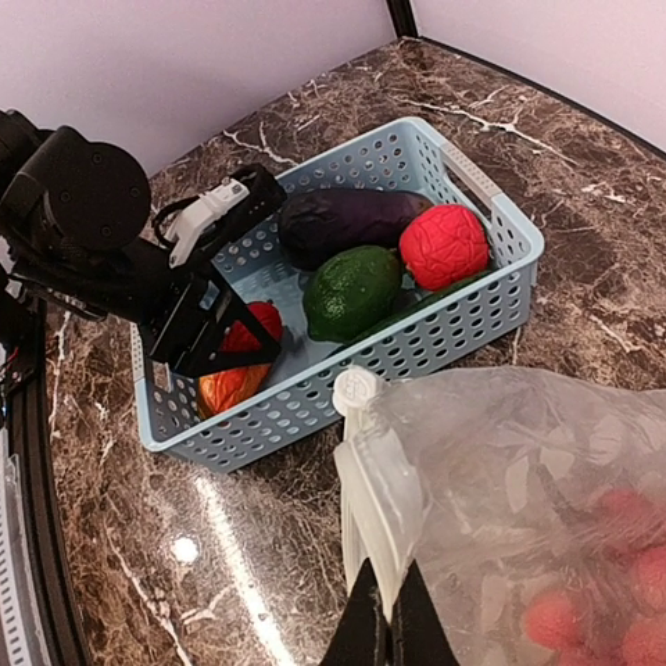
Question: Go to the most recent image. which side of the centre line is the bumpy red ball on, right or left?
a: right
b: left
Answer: a: right

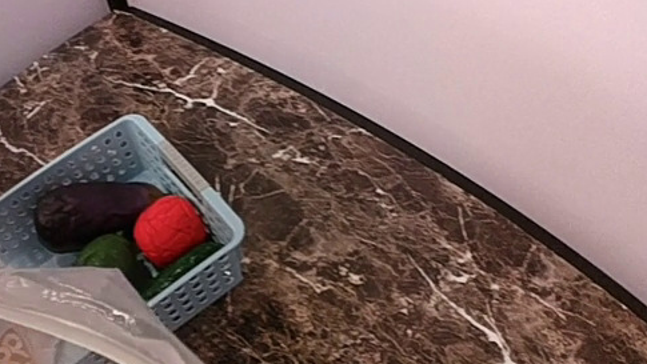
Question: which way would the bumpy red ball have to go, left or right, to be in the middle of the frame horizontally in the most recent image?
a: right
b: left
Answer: a: right

